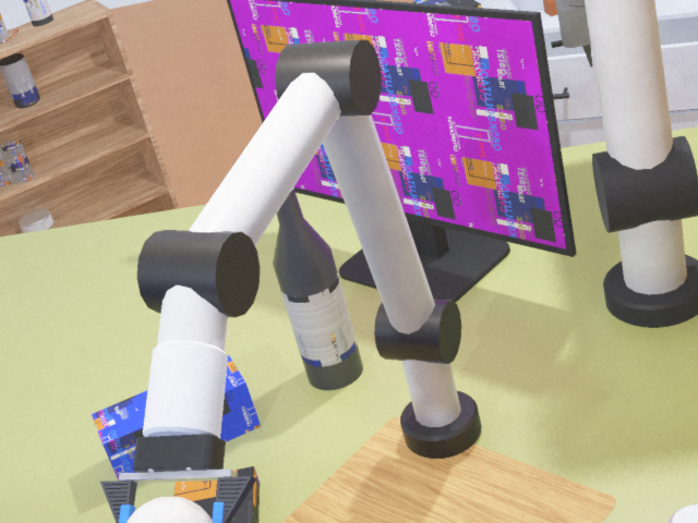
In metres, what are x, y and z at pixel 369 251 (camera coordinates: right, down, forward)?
(0.021, -0.011, 1.224)

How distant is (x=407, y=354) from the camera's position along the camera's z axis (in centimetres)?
131.0

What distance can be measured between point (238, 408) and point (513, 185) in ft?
1.495

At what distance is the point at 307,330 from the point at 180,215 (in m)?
0.646

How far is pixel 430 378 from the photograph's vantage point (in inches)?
52.40

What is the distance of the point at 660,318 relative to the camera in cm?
147.8

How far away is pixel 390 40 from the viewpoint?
60.36 inches

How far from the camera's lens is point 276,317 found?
1709mm

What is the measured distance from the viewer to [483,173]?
5.092ft

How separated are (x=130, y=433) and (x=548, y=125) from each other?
63.4 centimetres

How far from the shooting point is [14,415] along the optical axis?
1647 millimetres

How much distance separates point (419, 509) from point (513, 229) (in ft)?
1.431

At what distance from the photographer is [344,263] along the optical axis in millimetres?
1776

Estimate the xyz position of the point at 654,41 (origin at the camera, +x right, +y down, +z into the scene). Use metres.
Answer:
(0.353, -0.254, 1.362)

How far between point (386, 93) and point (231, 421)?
0.489m

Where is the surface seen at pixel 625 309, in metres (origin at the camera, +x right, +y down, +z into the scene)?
(0.350, 0.062, 1.496)

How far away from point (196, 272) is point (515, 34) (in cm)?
61.6

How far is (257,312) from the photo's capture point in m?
1.733
